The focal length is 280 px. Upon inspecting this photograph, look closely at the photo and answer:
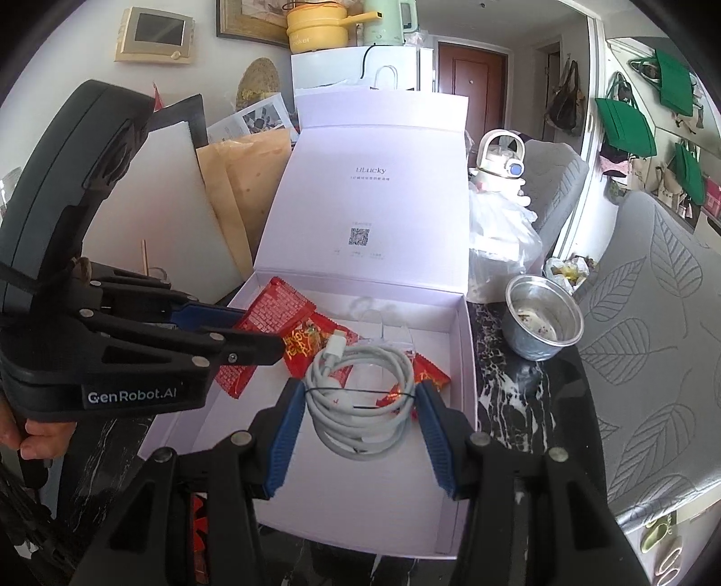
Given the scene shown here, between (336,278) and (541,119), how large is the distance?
125.59 inches

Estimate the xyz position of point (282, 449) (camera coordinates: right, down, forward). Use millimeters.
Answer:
(-24, 44, 79)

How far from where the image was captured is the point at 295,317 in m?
0.160

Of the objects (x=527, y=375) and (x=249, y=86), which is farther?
(x=249, y=86)

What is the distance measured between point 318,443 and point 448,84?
4026 millimetres

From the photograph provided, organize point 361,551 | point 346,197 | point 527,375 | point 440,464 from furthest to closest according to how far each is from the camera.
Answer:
point 346,197 → point 527,375 → point 361,551 → point 440,464

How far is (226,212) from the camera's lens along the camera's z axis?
0.297 m

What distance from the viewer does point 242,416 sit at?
0.718 feet

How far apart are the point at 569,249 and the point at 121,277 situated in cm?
225.7

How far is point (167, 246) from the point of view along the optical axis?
262 millimetres

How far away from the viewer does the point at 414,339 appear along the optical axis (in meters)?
0.279

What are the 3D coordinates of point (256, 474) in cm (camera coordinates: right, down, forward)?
(-2.9, 4.6, 6.5)

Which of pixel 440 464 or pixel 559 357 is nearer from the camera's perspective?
pixel 440 464

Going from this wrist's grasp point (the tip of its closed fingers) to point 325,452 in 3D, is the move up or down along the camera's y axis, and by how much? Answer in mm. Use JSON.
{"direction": "down", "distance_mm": 74}

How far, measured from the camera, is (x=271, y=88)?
1.756 ft

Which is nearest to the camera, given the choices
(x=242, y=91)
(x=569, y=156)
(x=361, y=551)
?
(x=361, y=551)

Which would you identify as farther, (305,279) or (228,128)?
(228,128)

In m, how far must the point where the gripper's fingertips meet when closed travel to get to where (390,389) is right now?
0.114

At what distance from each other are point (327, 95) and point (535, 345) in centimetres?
37.6

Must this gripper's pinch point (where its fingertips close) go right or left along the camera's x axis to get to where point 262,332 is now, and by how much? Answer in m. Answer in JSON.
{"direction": "left", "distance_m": 0.053}

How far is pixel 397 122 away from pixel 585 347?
0.423 metres

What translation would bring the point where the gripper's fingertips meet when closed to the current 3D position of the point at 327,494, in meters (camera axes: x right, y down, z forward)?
(-0.024, 0.098, 0.043)

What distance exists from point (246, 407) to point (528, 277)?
12.58 inches

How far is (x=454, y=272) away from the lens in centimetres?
25.1

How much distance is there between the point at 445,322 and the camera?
0.897ft

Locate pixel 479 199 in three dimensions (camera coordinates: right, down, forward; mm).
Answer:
(141, -130, 281)

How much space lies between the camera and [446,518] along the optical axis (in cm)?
14.1
